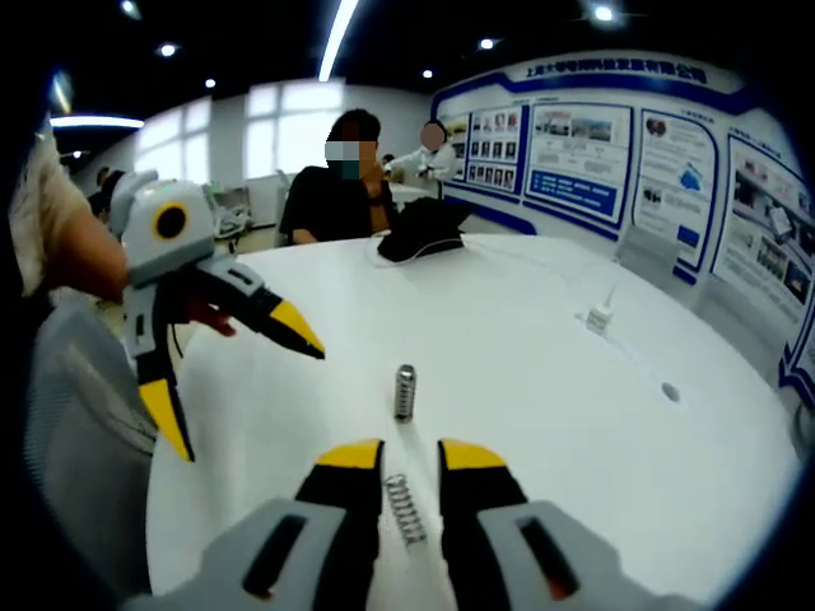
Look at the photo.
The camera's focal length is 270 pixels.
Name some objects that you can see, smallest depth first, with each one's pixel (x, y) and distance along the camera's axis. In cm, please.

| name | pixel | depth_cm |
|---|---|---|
| metal spring | [408, 517] | 14.2 |
| metal spring | [405, 393] | 19.6 |
| silver metal cylinder | [404, 397] | 19.8 |
| white power plug | [599, 317] | 33.4 |
| blue white poster | [580, 154] | 165.4 |
| blue white poster | [496, 133] | 252.4 |
| blue white poster | [456, 126] | 317.1 |

